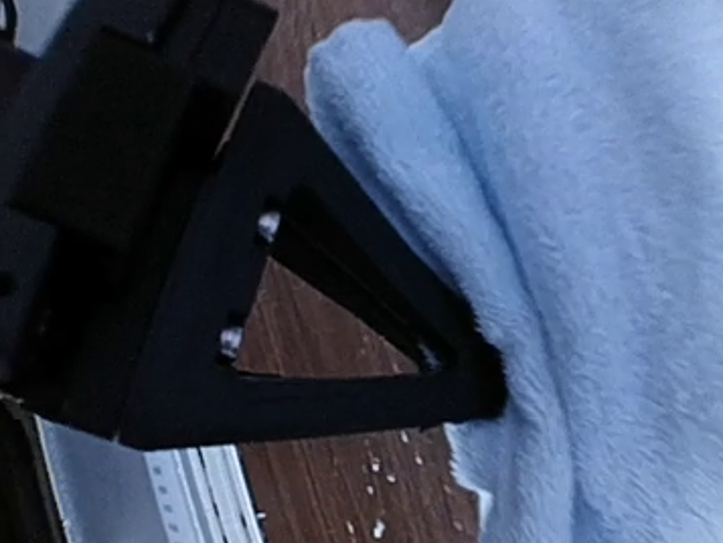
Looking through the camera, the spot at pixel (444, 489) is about 7.1 inches away.
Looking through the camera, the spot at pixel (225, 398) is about 4.2 inches away.
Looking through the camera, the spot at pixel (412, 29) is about 6.8 inches away.
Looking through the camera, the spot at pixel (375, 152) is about 5.3 inches away.
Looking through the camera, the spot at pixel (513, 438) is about 5.3 inches away.
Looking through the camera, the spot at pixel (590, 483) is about 5.0 inches away.
